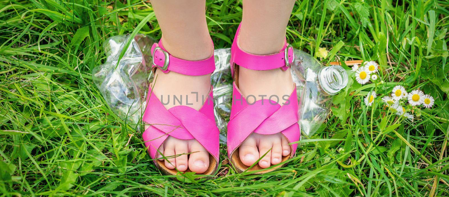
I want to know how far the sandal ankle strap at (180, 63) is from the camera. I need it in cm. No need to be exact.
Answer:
31 cm
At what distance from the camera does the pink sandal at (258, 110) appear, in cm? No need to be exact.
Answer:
31 cm
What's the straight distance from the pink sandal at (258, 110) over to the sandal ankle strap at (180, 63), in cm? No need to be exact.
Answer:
8 cm
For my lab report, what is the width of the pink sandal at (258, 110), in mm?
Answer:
59 mm
